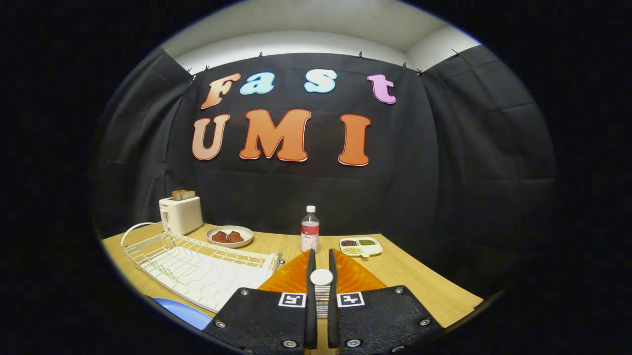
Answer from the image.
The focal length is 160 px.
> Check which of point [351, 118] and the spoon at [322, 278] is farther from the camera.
point [351, 118]
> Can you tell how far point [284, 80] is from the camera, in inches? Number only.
28.7
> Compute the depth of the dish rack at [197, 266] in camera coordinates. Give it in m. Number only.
0.283
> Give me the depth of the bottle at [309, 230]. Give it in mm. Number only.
484
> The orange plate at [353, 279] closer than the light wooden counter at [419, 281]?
Yes
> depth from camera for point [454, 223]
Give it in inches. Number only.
23.5
